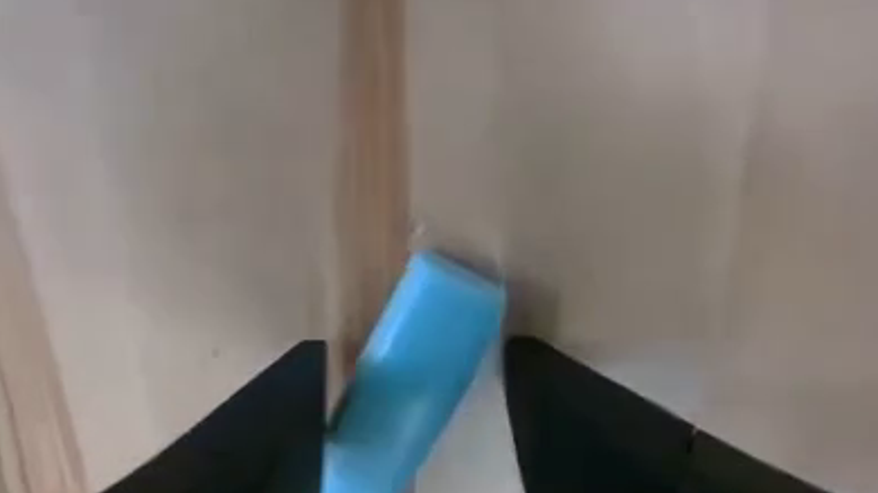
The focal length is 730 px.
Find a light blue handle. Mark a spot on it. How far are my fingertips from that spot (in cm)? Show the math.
Where the fingertips would meet: at (428, 375), depth ~ 11.0 cm
Light blue handle: at (437, 329), depth ~ 9.4 cm
Ahead = object depth - fingertip depth = 9.4 - 11.0 = -1.6 cm
Right of the fingertips ~ 0.0 cm
Down from the fingertips ~ -0.9 cm
Straight-line distance = sqrt(ahead**2 + right**2 + down**2) = sqrt((-1.6)**2 + 0.0**2 + (-0.9)**2) = 1.8 cm
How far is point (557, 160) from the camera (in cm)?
8.9
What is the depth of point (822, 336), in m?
0.096
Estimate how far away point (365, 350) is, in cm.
10.0
